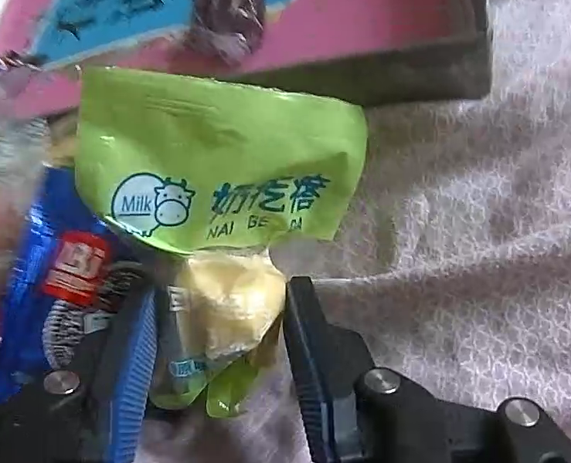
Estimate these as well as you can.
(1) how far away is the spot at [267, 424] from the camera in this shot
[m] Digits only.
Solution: 0.131
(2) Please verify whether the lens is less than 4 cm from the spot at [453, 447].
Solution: No.
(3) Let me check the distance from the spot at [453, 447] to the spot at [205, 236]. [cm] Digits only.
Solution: 6.9
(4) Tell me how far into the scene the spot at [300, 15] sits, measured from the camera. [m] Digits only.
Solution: 0.168
